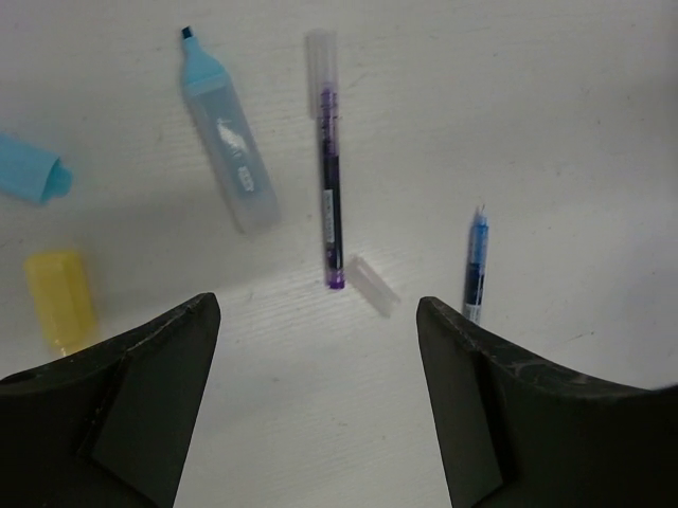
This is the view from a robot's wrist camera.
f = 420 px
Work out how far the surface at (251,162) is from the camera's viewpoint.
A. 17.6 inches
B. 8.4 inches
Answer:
B.
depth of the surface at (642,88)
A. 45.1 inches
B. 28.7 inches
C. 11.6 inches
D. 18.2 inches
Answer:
C.
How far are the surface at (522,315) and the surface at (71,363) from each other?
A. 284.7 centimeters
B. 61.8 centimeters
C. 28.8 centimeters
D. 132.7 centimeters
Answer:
C.
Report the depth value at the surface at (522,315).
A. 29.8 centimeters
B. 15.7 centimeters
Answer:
A.
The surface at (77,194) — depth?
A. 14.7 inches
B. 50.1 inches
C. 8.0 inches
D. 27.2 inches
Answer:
C.
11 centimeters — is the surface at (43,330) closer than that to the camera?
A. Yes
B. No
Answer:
B.
